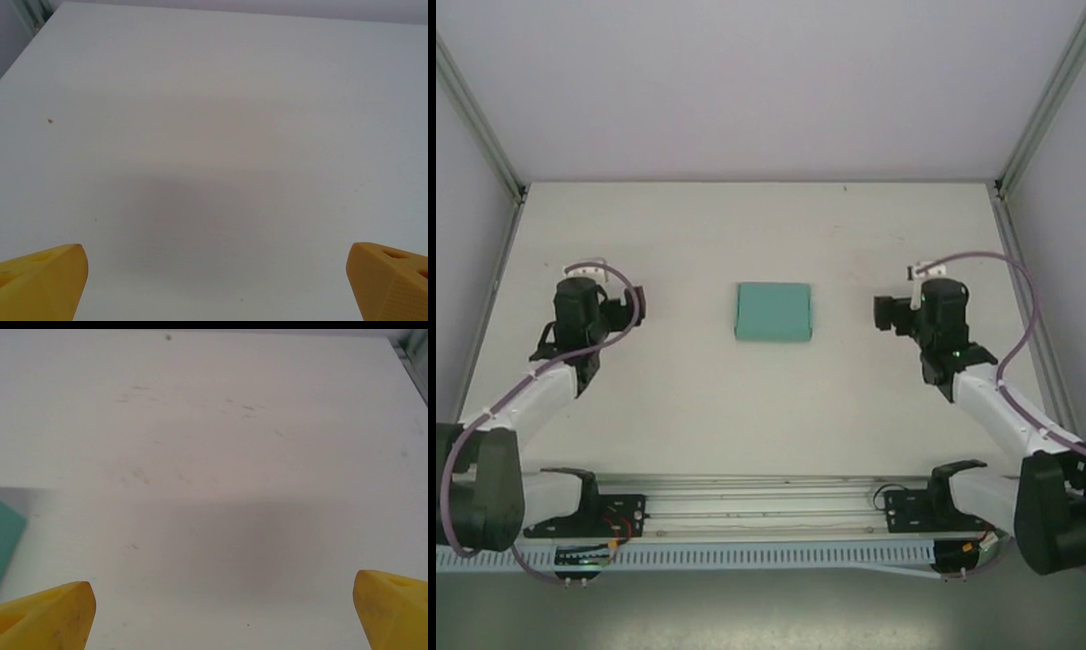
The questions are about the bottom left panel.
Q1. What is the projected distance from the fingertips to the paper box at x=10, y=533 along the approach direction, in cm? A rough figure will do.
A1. 11 cm

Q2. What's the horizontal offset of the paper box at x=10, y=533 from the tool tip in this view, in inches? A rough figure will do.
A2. 7 in to the left

